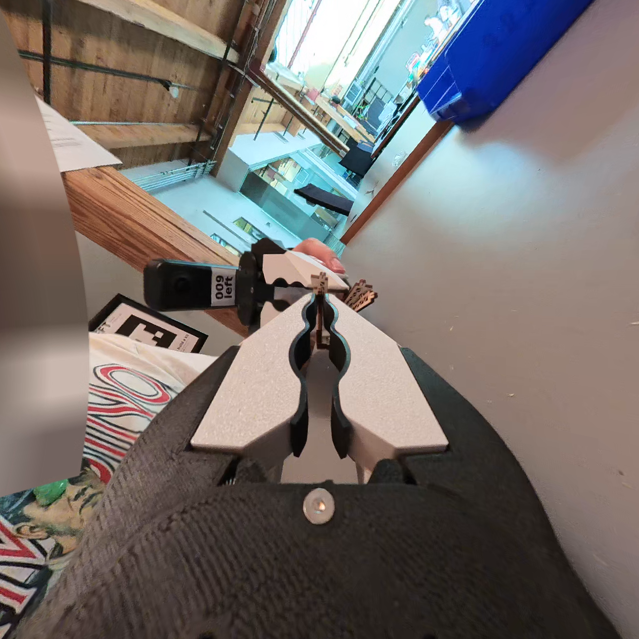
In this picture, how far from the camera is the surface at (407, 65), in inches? ~194.8 inches.
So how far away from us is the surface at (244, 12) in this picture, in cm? ~380.7 centimetres.
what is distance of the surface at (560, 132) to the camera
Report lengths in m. ~0.210 metres.
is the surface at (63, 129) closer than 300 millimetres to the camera Nope.
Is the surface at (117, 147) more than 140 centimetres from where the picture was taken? Yep.
